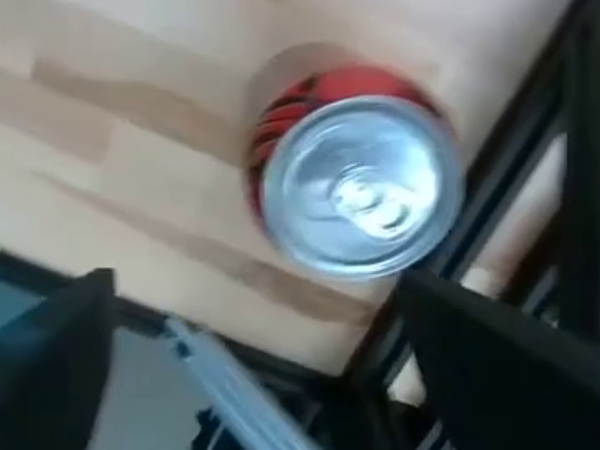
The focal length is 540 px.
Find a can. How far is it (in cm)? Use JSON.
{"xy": [354, 168], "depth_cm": 15.4}
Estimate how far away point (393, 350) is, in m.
0.30
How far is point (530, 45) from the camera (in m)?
0.25
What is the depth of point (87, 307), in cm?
8.5
